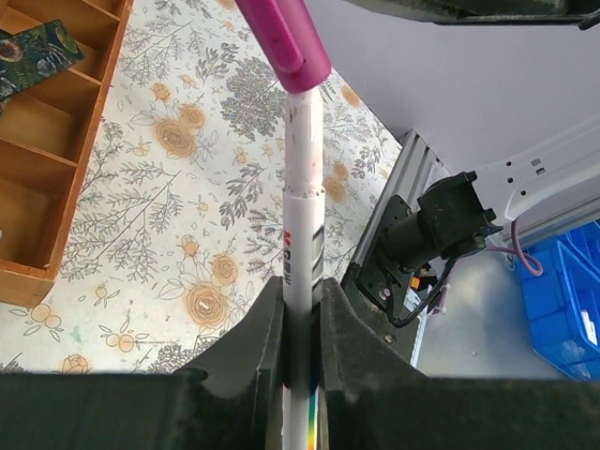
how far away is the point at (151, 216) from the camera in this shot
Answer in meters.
Close to 0.402 m.

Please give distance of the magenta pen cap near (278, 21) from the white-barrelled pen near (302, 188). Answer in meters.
0.034 m or so.

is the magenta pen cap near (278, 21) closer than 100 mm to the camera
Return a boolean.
true

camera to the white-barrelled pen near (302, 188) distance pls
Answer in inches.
I'd say 3.9 in.

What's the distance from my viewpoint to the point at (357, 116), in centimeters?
That's 72.4 cm.

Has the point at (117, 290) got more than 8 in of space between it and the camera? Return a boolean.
true

